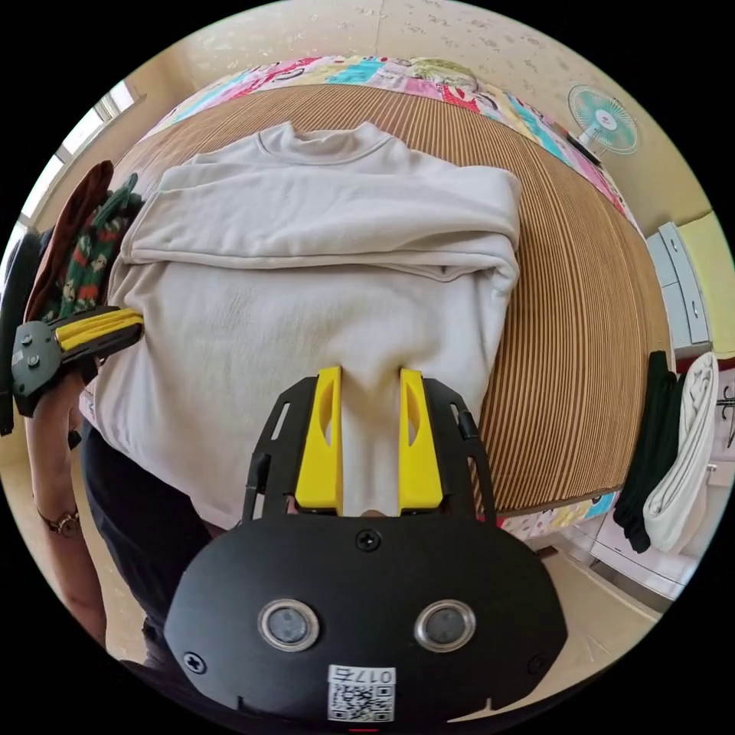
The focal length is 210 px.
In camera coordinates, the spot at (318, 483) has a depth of 65 millimeters.
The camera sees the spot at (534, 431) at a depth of 195 millimeters.
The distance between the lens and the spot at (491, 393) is 190 millimeters.
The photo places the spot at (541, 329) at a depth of 204 millimeters.
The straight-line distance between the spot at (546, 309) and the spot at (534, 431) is 150 millimeters.
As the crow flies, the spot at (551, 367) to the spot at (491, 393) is 106 millimeters.
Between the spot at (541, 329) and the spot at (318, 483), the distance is 279 millimeters.
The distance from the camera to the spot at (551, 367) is 203 millimeters.
